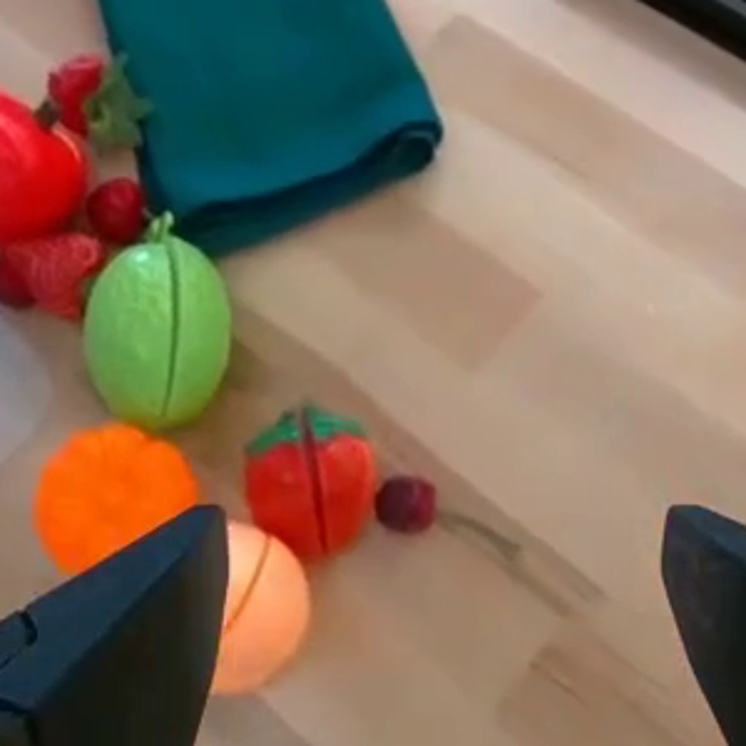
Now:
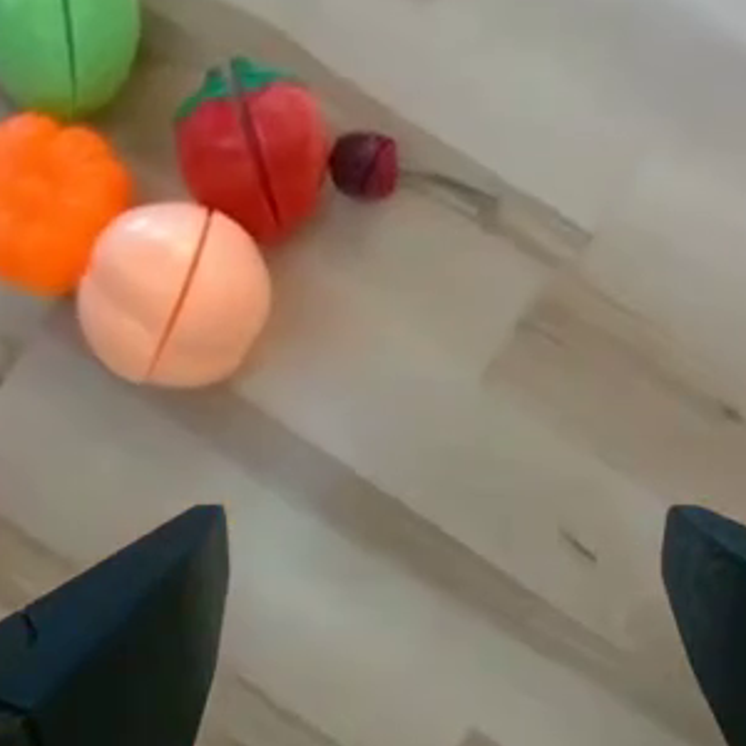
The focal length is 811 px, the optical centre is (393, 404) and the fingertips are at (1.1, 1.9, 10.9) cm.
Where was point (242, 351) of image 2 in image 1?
[277, 664]
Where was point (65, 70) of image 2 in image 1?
[162, 390]
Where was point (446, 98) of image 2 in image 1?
[484, 453]
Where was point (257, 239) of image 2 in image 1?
[303, 563]
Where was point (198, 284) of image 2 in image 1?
[251, 608]
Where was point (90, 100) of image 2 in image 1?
[178, 416]
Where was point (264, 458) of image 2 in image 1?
out of view
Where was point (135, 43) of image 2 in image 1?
[223, 371]
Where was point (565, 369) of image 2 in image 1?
[571, 716]
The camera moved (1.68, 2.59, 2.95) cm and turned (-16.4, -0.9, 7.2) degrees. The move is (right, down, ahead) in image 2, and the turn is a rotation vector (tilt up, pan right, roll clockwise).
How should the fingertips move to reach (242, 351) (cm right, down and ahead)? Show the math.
Same point in image 1: (277, 664)
Lens distortion: small
Without the rotation = (277, 664) rotated by (16.4, 0.9, -7.2) degrees = (313, 435)
Shift in y = 435 - 351 = 84 px
Pixels from centre = 435 - 404 = 31 px
Depth = (focal length * move down - pixels from centre * move ahead) / shift = (811 * 2.59 - 31 * 2.95) / 84 = (2100.49 - 91.45) / 84 = 2009.04 / 84 = 23.9 cm
Right of the camera = (x - centre x) * depth / focal length = (242 - 393) * 23.9 / 811 = -4.4 cm
Down from the camera = (y - centre y) * depth / focal length = (351 - 404) * 23.9 / 811 = -1.6 cm
From the fingertips = (right, down, depth) - fingertips = (-4.4, -1.6, 23.9) - (1.1, 1.9, 10.9) = (-5.5, -3.5, 13.0) cm
Between the fingers? no
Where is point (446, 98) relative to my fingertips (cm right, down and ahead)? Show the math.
Same point in image 1: (484, 453)
Lens distortion: small
Without the rotation = (484, 453) rotated by (16.4, 0.9, -7.2) degrees = (490, 205)
Shift in y = 205 - 98 = 107 px
Pixels from centre = 205 - 404 = -199 px
Depth = (focal length * move down - pixels from centre * move ahead) / shift = (811 * 2.59 - (-199) * 2.95) / 107 = (2100.49 - (-587.05)) / 107 = 2687.54 / 107 = 25.1 cm
Right of the camera = (x - centre x) * depth / focal length = (446 - 393) * 25.1 / 811 = 1.6 cm
Down from the camera = (y - centre y) * depth / focal length = (98 - 404) * 25.1 / 811 = -9.5 cm
From the fingertips = (right, down, depth) - fingertips = (1.6, -9.5, 25.1) - (1.1, 1.9, 10.9) = (0.5, -11.4, 14.2) cm
Between the fingers? no
